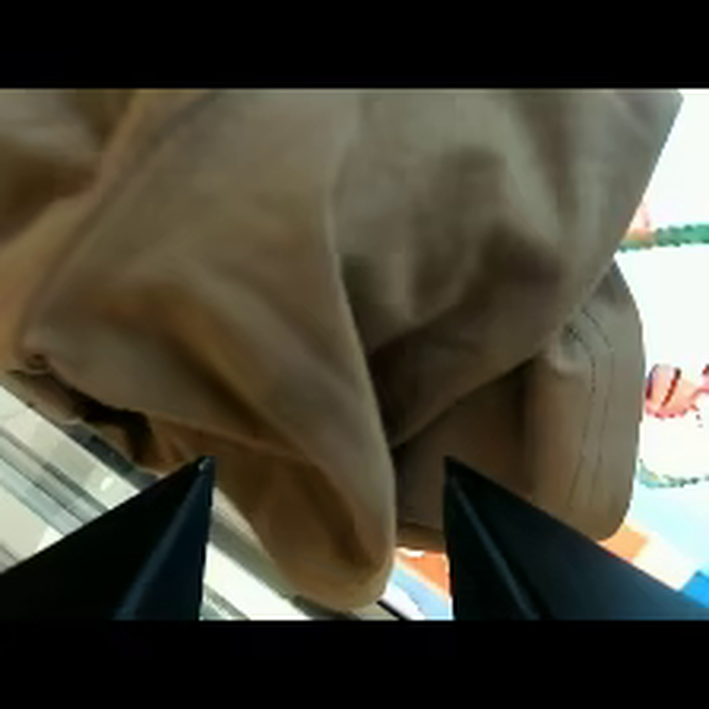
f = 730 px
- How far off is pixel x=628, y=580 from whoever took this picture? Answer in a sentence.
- The range from the camera to pixel x=628, y=580 is 10.8 cm.
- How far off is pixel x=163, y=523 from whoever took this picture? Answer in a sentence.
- The range from the camera to pixel x=163, y=523 is 13.0 cm.
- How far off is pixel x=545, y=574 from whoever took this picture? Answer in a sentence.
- The range from the camera to pixel x=545, y=574 is 11.1 cm.
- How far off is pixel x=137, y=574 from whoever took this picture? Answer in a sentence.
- The range from the camera to pixel x=137, y=574 is 11.7 cm.
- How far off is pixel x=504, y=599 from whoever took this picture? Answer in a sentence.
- The range from the camera to pixel x=504, y=599 is 12.5 cm.
